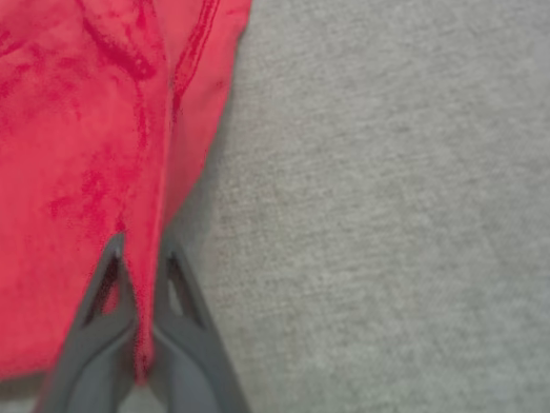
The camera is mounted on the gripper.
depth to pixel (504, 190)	0.13 metres
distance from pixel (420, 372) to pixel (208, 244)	0.05 metres
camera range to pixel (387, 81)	0.15 metres
